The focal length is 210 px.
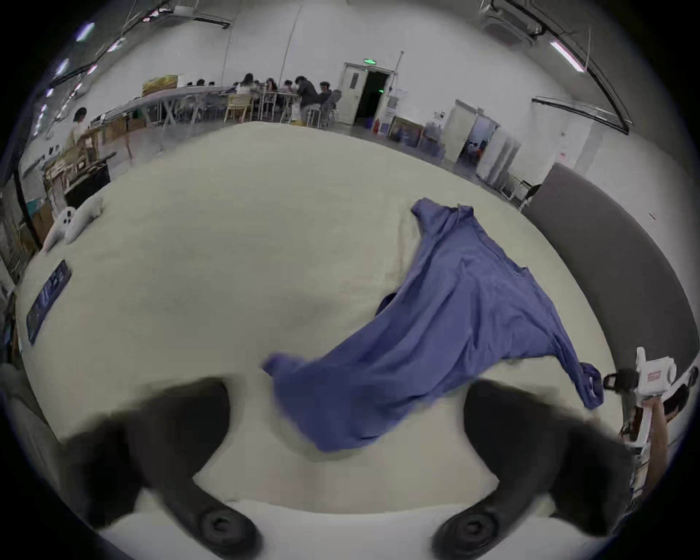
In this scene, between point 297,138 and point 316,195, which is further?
point 297,138

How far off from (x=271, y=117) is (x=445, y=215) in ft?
17.78

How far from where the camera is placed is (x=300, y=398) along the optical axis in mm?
151

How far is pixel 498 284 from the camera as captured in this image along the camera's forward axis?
0.32 meters

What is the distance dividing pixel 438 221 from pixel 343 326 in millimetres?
313

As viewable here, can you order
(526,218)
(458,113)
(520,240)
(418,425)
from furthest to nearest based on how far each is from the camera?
(458,113), (526,218), (520,240), (418,425)

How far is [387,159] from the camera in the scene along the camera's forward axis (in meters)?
0.78

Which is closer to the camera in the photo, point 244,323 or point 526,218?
point 244,323

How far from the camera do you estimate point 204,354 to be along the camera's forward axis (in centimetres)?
15.6

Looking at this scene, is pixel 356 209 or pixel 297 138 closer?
pixel 356 209

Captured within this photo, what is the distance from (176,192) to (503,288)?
0.67 metres

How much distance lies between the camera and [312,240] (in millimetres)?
292

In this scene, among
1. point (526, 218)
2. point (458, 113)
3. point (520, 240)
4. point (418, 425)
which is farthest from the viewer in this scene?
point (458, 113)

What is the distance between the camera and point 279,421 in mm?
141

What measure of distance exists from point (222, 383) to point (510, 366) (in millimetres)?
355

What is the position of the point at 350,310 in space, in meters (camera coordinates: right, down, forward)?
(0.001, 0.033, 0.229)

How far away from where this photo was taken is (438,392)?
18.3 centimetres

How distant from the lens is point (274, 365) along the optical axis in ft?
0.55

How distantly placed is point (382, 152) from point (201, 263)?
93.6cm

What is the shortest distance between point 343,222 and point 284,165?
0.962 ft

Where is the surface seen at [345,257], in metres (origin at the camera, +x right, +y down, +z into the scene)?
(-0.006, -0.032, 0.285)

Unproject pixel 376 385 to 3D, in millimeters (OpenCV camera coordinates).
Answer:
(23, 90, 164)

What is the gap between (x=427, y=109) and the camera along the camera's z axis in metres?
4.67
